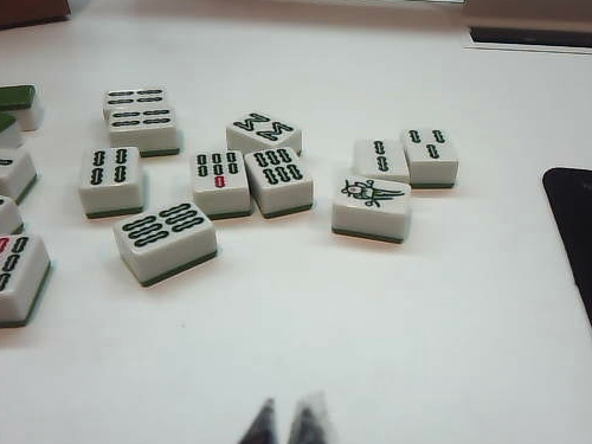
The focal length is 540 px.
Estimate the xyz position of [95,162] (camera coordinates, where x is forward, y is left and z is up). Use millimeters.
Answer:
(341, 122, 36)

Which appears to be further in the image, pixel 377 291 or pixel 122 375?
pixel 377 291

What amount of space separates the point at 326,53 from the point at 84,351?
38.7 centimetres

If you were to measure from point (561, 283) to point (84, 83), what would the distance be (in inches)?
16.19

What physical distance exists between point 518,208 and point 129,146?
0.865ft

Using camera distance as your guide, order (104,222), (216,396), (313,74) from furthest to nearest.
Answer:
(313,74), (104,222), (216,396)

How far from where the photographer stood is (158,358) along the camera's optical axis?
0.253 metres

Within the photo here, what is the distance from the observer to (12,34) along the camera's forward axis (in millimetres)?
569

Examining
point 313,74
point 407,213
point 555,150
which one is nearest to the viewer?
point 407,213

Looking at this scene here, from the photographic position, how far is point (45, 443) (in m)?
0.222

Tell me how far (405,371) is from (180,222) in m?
0.141

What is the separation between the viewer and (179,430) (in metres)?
0.225

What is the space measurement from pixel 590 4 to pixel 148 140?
54.7cm

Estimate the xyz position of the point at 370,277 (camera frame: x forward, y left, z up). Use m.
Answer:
(0.292, -0.041, -0.031)

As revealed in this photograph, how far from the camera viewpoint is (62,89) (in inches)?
18.52

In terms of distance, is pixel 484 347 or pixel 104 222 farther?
pixel 104 222

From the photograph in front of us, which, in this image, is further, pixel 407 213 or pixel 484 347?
pixel 407 213

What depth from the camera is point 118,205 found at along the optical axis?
12.99 inches

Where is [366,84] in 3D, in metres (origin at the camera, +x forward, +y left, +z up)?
(0.484, -0.064, 0.125)

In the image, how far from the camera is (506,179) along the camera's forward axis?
366 millimetres

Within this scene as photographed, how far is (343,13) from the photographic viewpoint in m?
0.636

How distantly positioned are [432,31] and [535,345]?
1.447 ft

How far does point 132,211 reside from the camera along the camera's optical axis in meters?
0.335
